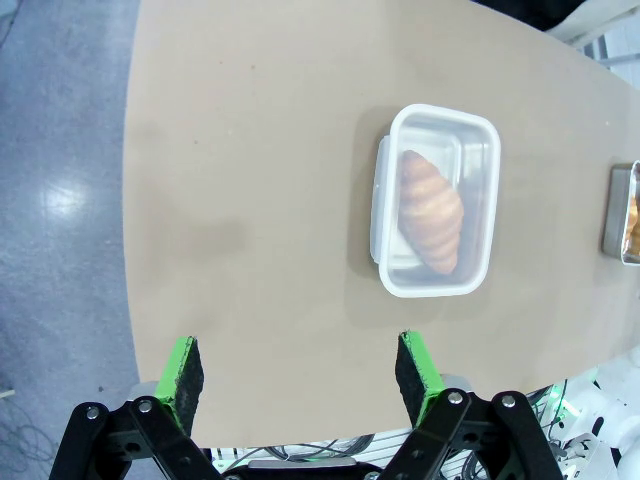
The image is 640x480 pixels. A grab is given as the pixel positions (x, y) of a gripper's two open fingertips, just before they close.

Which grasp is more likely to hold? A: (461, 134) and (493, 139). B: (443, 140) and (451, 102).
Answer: B

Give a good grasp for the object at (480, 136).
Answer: [[366, 188], [397, 195]]

